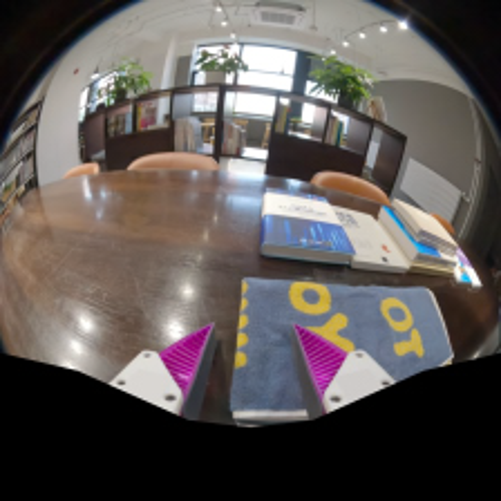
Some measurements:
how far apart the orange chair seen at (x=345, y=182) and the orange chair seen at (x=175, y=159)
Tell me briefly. Roughly 658 millimetres in a straight line.
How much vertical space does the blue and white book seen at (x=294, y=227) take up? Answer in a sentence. It stands 32 millimetres high.
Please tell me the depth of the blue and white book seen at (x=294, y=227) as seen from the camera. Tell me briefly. Somewhere near 322 millimetres.
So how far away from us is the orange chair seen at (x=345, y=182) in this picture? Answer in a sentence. Its depth is about 667 millimetres.
